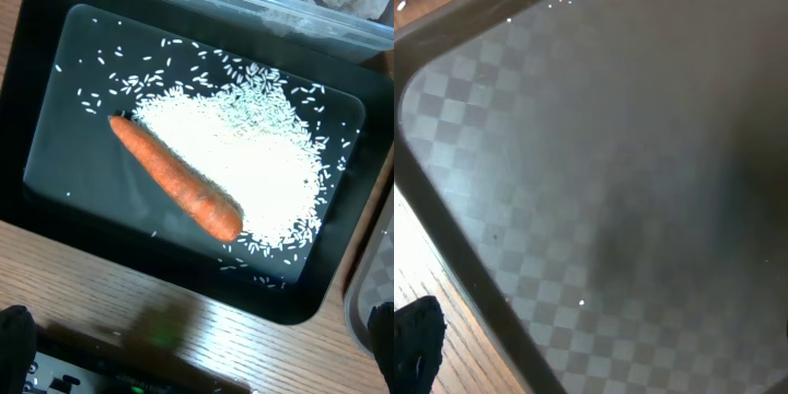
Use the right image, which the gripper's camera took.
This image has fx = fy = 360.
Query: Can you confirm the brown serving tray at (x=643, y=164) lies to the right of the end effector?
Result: Yes.
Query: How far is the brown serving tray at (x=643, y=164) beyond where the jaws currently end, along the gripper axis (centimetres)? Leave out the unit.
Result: 12.8
